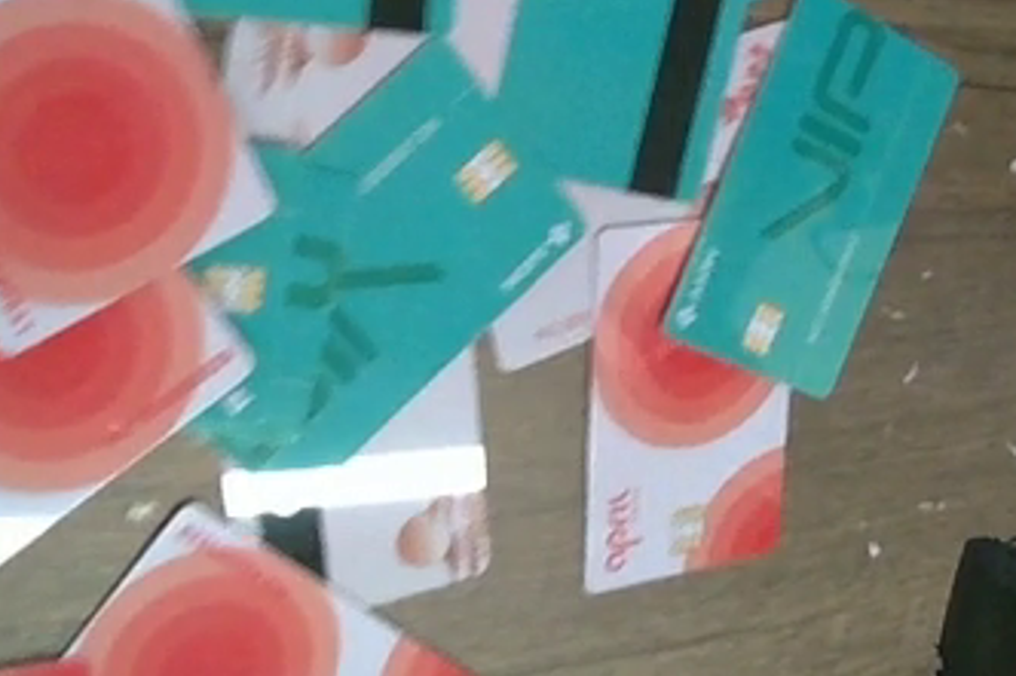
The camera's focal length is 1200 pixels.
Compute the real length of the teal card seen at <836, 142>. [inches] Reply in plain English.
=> The object referred to as the teal card seen at <836, 142> is roughly 3.3 inches long.
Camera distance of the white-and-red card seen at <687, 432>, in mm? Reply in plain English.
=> Looking through the camera, the white-and-red card seen at <687, 432> is about 275 millimeters away.
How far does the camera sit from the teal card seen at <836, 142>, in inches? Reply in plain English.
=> The teal card seen at <836, 142> lies at roughly 10.9 inches from the camera.
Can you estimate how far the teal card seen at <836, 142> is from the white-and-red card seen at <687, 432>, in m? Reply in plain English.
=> The distance separating the white-and-red card seen at <687, 432> and the teal card seen at <836, 142> is roughly 0.075 meters.
